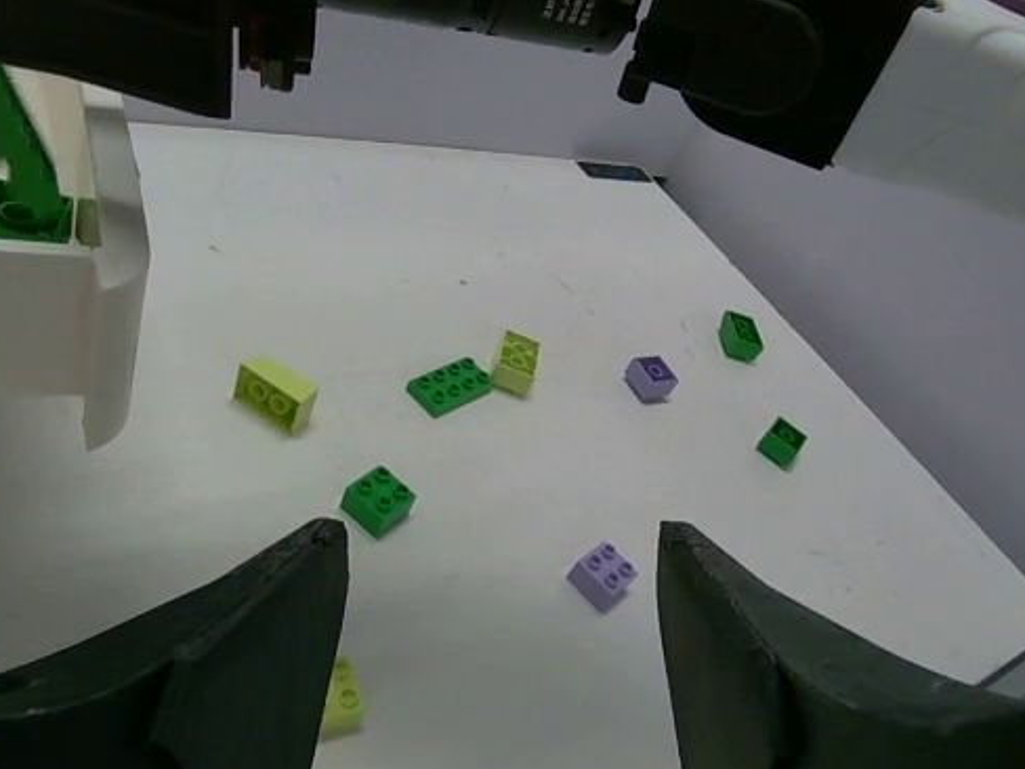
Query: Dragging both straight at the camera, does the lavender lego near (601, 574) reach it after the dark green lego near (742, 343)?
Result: no
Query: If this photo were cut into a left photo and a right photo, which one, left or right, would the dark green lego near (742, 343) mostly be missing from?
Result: left
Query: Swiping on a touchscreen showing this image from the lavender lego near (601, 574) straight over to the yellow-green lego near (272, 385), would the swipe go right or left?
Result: left
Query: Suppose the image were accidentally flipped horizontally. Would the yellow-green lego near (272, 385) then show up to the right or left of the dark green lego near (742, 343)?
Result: right
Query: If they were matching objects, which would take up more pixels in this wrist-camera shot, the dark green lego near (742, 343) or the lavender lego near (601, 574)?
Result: the lavender lego
